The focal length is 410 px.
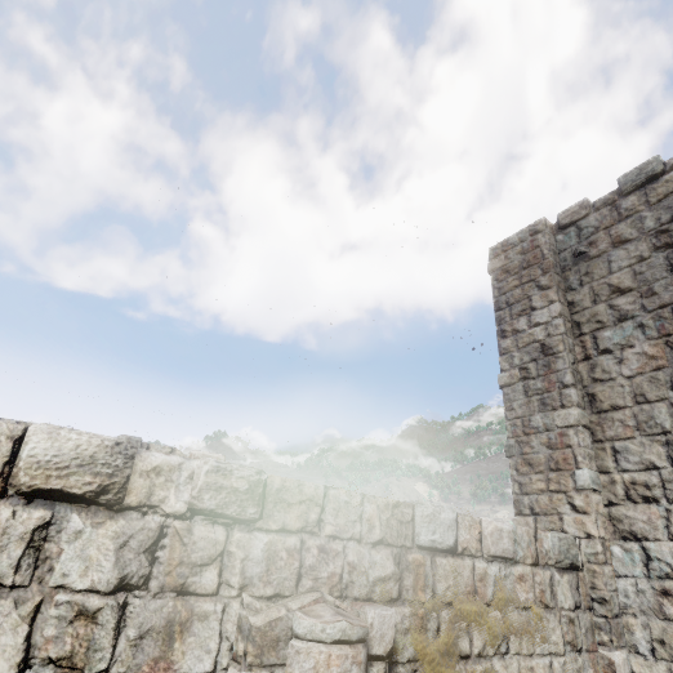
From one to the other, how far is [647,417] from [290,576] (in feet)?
19.1

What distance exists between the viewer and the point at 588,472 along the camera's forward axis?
20.2ft

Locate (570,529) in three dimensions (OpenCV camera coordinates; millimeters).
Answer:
(3541, 2948, 6082)

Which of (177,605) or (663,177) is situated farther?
(663,177)

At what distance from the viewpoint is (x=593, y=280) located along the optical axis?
7.55m

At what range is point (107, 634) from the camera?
2404mm

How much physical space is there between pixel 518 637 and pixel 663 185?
7345 mm

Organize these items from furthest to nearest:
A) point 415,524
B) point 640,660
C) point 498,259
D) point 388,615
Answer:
point 498,259 → point 640,660 → point 415,524 → point 388,615

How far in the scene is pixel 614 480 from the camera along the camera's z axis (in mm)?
6150

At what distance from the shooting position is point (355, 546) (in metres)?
3.64

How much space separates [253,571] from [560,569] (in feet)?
14.8

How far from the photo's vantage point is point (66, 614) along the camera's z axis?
2.33m

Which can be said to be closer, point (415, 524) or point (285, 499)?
point (285, 499)

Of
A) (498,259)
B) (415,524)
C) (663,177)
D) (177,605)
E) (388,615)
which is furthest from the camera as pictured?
(498,259)

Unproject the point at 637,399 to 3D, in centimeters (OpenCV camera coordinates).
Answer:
(459, 99, 629)

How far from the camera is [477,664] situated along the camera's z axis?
3960 millimetres

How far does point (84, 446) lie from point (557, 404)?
6888 millimetres

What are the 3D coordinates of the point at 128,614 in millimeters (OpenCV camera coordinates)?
(-1338, 1791, 2502)

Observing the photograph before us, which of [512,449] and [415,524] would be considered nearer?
[415,524]

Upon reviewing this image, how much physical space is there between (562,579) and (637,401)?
290cm

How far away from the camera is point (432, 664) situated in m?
3.65

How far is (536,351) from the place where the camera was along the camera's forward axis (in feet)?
24.9

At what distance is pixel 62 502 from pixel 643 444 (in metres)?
7.19
